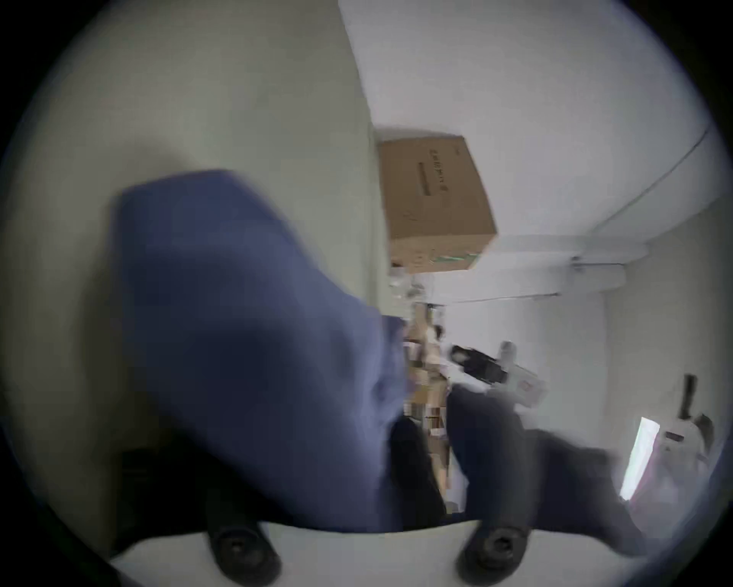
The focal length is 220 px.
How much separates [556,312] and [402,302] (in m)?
3.04

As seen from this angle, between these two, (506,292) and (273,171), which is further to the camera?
(506,292)

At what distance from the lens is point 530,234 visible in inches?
75.93

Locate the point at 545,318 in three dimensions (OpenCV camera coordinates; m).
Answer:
(2.653, 0.352, 2.513)

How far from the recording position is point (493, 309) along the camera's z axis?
2.69 meters

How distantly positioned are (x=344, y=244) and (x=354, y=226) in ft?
0.20

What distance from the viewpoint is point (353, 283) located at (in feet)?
0.79

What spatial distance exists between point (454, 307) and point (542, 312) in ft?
4.73

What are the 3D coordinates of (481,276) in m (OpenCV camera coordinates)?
(1.582, -0.244, 2.741)

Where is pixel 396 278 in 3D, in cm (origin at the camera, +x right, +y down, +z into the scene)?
(10.7, -5.7, 78.1)

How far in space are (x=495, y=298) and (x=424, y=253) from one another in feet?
7.31

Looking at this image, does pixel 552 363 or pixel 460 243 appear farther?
pixel 552 363

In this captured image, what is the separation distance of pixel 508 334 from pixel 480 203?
2.48 metres

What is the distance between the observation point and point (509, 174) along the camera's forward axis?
1.13 meters

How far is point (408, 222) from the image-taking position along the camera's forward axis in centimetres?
87.0

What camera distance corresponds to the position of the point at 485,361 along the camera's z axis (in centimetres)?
36.9

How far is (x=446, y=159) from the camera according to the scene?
0.90 meters

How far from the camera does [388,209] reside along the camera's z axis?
0.89 m

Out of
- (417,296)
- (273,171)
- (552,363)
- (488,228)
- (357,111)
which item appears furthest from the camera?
(552,363)

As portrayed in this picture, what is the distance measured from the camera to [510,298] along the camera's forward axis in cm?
267.5

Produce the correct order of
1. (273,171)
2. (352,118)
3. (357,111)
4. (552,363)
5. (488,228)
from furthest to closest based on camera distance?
(552,363) > (488,228) > (357,111) > (352,118) > (273,171)

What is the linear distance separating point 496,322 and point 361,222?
2992mm

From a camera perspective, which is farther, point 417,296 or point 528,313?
point 528,313
